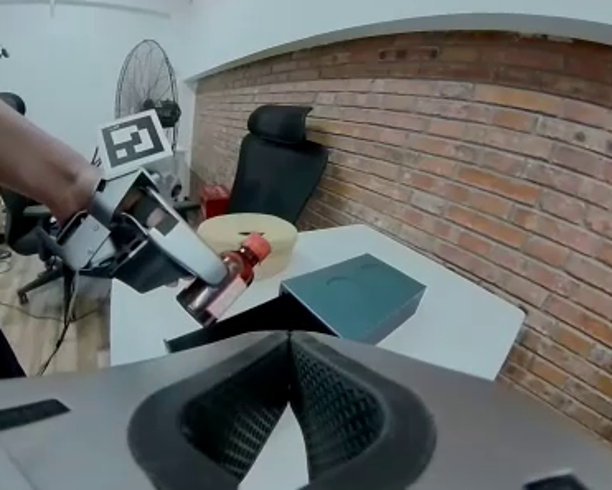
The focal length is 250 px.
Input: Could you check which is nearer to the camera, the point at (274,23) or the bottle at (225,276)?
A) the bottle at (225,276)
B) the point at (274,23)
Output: A)
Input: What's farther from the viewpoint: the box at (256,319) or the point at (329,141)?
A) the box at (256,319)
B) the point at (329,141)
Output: B)
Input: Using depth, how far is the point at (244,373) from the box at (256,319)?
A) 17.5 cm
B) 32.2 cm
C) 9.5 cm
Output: B)
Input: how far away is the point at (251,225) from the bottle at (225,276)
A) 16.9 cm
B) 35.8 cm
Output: B)
